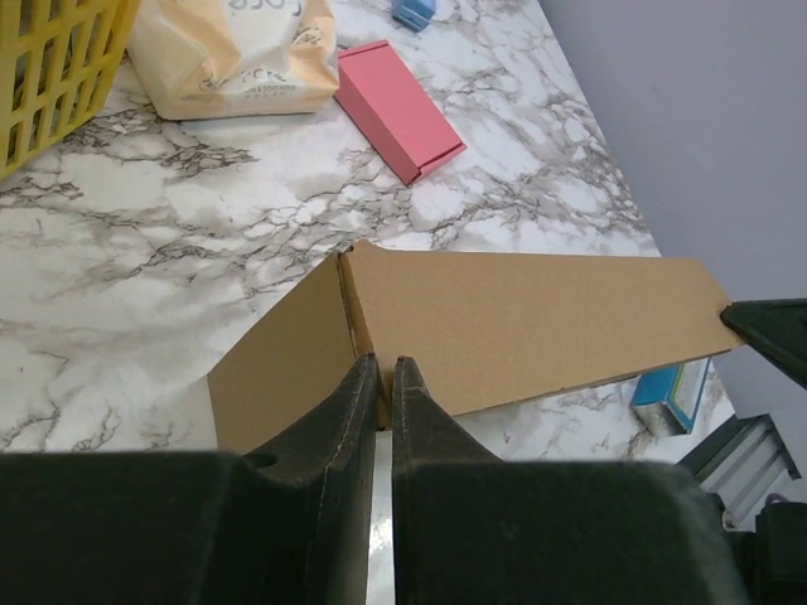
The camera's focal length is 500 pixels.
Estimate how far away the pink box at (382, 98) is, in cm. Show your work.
Actual span: about 13.0 cm
Edges: (346, 50), (435, 168)
Span in pixels = sqrt((435 - 346)^2 + (168 - 50)^2) = 148 px
Distance from the camera = focal length * actual span / span in pixels = 500 * 13.0 / 148 = 43.9 cm
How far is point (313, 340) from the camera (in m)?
0.179
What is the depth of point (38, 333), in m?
0.261
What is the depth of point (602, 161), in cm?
69.2
